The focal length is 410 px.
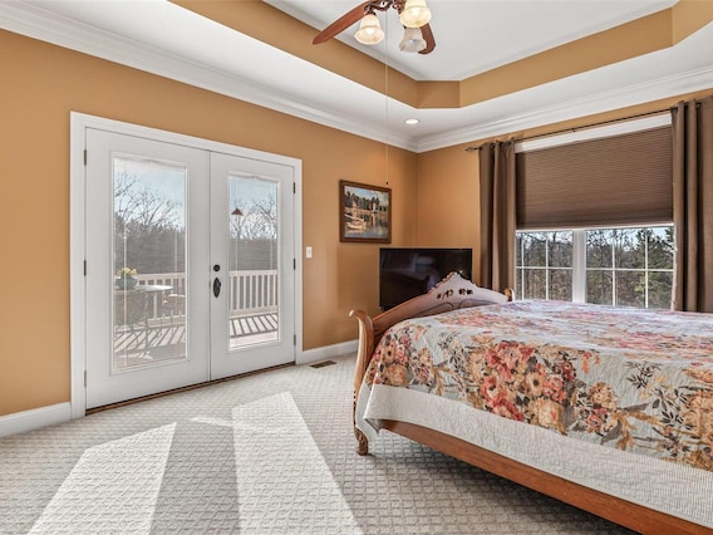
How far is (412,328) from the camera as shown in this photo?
215 cm

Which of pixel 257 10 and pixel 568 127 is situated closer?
pixel 257 10

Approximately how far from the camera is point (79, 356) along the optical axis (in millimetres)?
2745

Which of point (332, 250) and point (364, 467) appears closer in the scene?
point (364, 467)

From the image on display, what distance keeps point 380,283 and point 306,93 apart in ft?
6.84

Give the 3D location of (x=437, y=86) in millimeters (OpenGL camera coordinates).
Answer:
(835, 1884, -4248)

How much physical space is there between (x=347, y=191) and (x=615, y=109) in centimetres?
273

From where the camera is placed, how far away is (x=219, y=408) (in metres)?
2.94

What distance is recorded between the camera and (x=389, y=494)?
1.94m

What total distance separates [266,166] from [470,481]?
3066 millimetres

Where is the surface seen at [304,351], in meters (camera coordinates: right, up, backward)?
(-0.55, -0.87, -4.22)

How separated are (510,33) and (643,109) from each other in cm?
147

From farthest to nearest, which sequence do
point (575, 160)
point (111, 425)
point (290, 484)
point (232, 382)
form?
point (575, 160)
point (232, 382)
point (111, 425)
point (290, 484)

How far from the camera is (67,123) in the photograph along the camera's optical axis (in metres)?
2.68

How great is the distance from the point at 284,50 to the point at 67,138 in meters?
1.64

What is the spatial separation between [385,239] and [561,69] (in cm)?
247

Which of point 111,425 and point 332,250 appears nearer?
point 111,425

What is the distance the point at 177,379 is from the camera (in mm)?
3285

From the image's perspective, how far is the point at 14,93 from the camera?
8.12ft

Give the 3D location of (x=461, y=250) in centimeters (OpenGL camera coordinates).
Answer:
(118, 19, -462)

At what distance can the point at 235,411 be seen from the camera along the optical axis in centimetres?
291

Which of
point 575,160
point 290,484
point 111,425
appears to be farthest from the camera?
point 575,160

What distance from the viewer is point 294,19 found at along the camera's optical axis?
308cm
